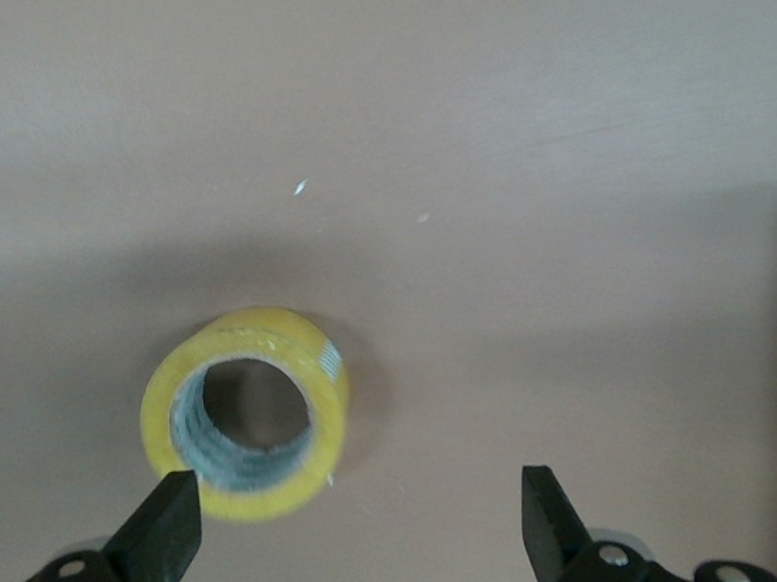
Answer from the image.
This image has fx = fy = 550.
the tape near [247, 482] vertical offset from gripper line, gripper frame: 0.07 meters down
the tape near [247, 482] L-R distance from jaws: 0.07 meters left
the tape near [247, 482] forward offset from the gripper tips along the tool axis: 0.14 meters
